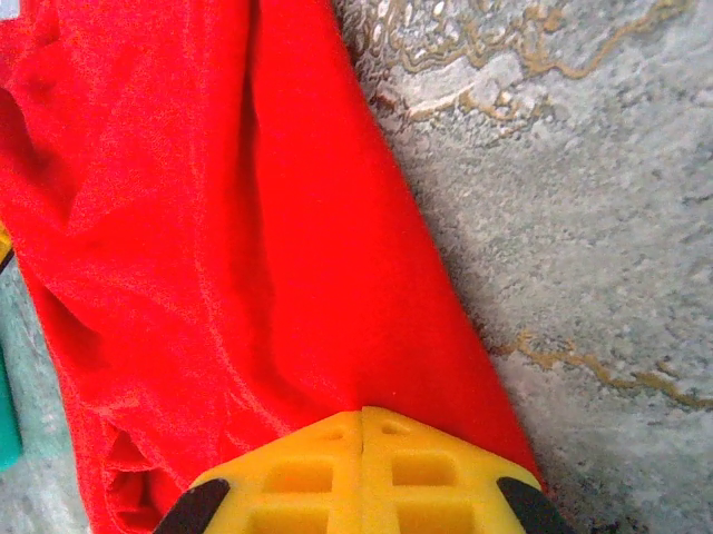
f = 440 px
In this image, the depth of the spot at (372,389) is roughly 3.3 in.
Between the red t-shirt at (223,223) and the spot at (377,108), the distance is 1.7 in.
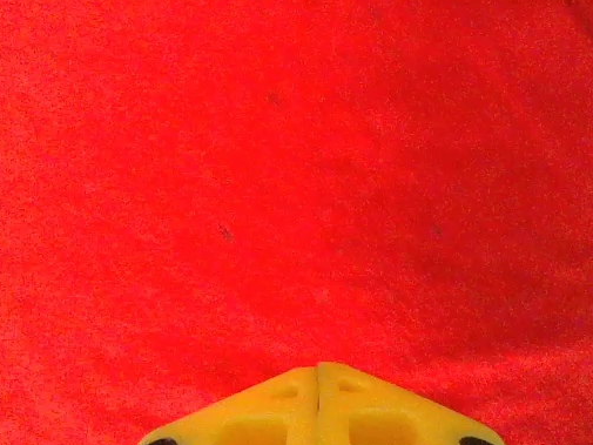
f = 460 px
In this image, the depth of the spot at (167,89) is roughly 5.2 in.
Between the spot at (130,218) and the red cloth at (289,145), the distance is 2.4 in.
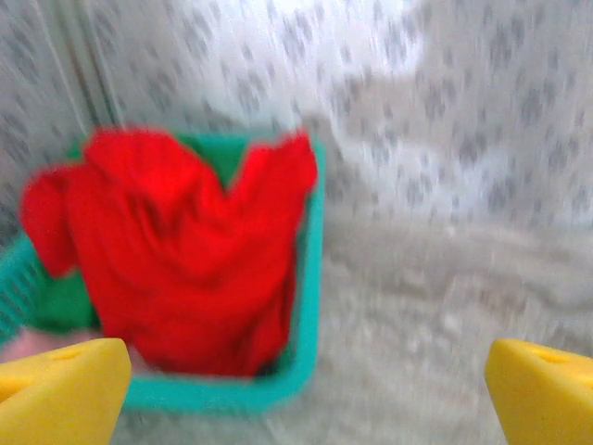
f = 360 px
In this image, the depth of the red t-shirt at (185,250) is roughly 11.4 in.
Between the teal basket at (310,278) and the red t-shirt at (185,250), the distance is 4.0 in.
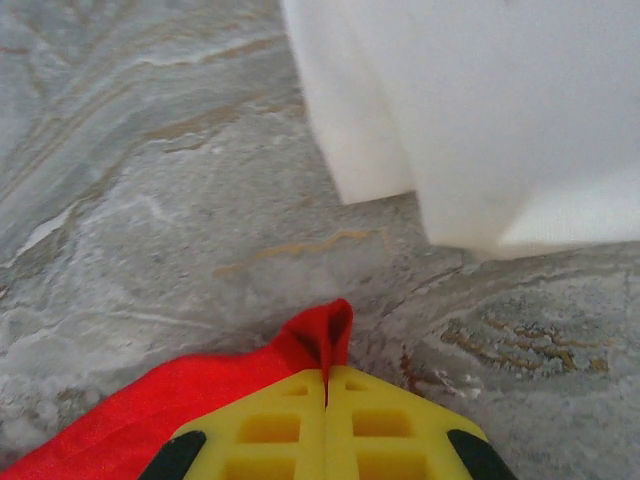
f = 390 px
In this image, the depth of the white shirt at (481,109) is roughly 3.4 in.
Between the white shirt at (481,109) and the spot at (481,21), the distance is 0.8 in.
